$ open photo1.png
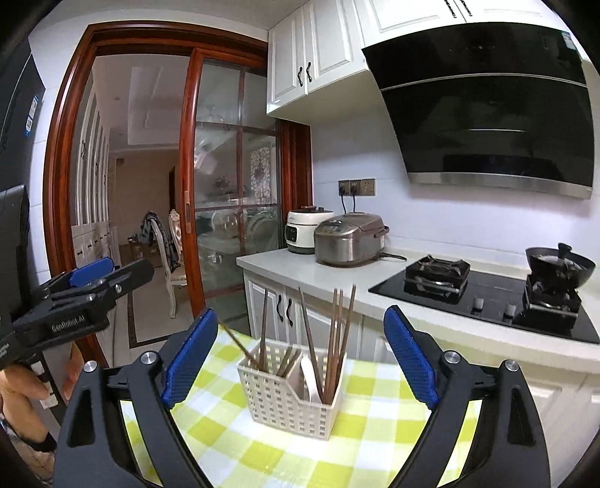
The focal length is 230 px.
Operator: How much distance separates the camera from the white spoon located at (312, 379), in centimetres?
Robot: 31.9 centimetres
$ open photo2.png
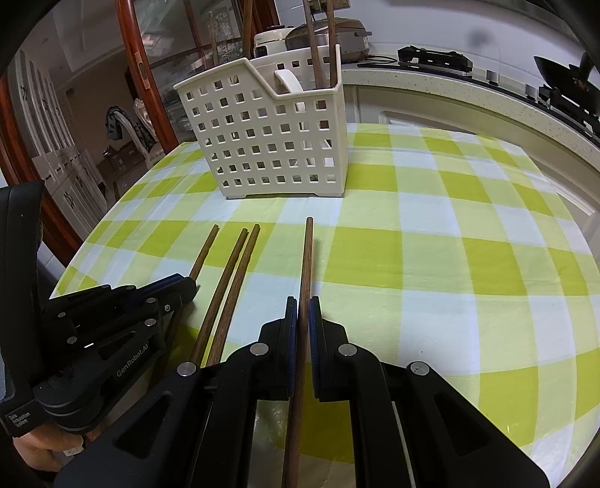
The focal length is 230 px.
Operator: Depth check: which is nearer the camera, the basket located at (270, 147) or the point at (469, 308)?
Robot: the point at (469, 308)
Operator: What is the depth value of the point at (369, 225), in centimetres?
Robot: 19.4 centimetres
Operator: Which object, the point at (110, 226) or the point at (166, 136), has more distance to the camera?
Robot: the point at (166, 136)
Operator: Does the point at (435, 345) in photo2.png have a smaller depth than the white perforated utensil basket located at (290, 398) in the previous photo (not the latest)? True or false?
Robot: true
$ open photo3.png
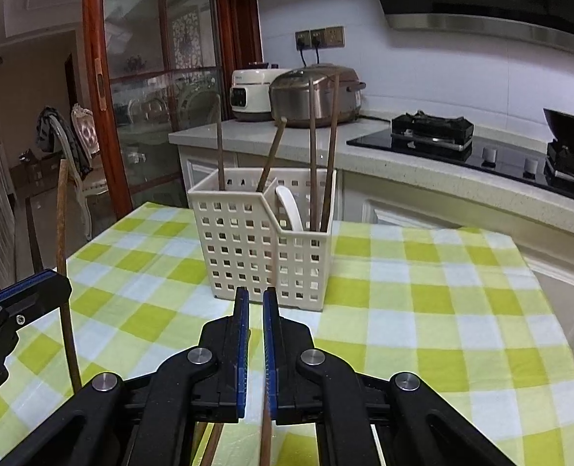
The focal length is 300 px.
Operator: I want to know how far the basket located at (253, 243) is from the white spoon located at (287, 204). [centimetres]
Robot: 6.4 centimetres
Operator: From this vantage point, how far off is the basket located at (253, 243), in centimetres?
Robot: 31.9 centimetres
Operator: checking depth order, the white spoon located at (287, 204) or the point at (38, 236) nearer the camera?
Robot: the white spoon located at (287, 204)
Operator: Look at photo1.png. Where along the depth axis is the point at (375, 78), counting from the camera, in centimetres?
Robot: 70.4 centimetres
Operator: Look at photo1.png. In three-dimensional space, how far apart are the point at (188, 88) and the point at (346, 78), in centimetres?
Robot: 87.5 centimetres
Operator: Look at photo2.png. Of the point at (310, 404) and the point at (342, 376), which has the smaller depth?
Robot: the point at (342, 376)
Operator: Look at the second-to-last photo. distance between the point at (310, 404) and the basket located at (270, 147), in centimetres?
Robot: 20.4 centimetres
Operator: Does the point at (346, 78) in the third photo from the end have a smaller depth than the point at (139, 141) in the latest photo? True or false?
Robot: true
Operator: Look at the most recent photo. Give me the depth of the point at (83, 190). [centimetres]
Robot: 190.9 centimetres
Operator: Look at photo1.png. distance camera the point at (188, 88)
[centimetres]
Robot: 96.8 centimetres
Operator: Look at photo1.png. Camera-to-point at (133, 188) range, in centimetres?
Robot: 396.1 centimetres
